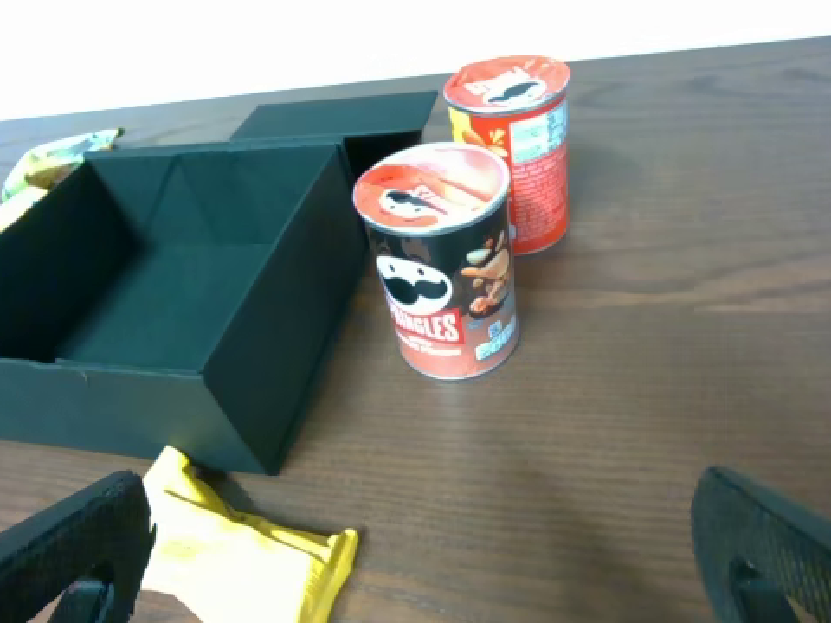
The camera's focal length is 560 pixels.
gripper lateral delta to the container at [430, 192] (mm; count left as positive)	-7
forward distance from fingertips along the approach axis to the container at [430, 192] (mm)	177
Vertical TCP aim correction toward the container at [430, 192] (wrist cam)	up
